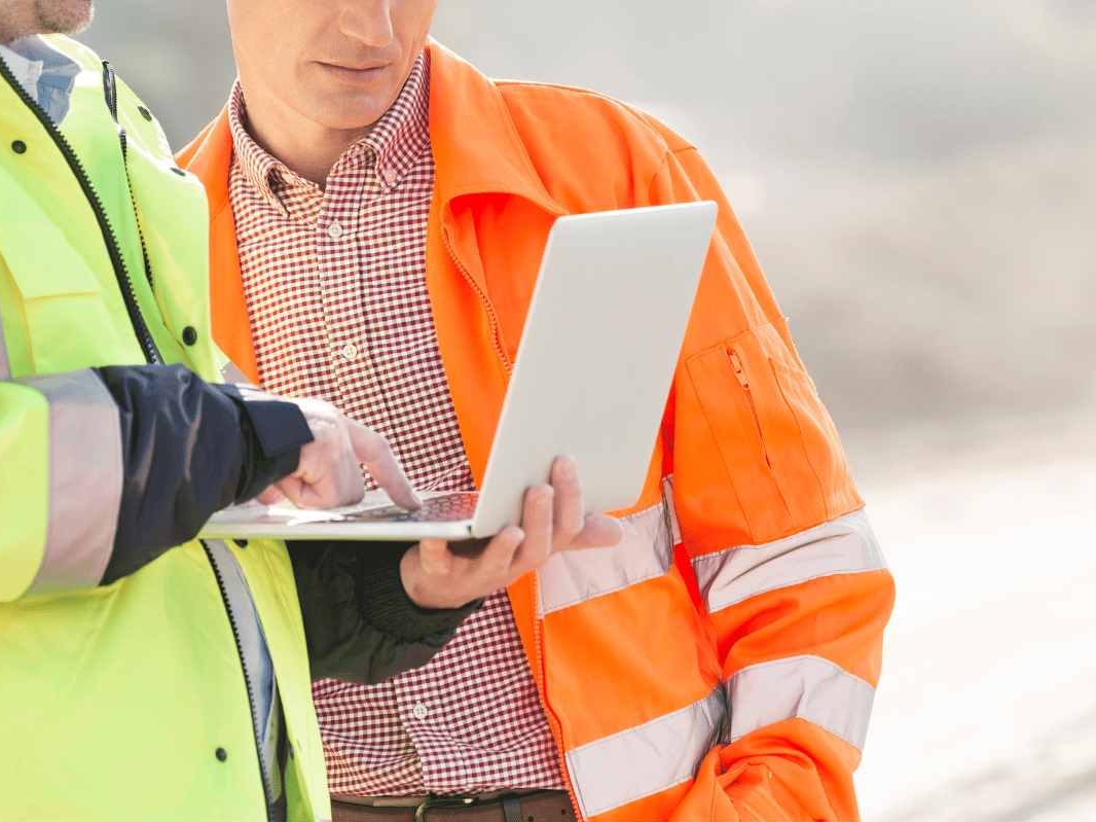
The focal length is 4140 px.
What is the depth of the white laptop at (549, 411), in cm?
314.8
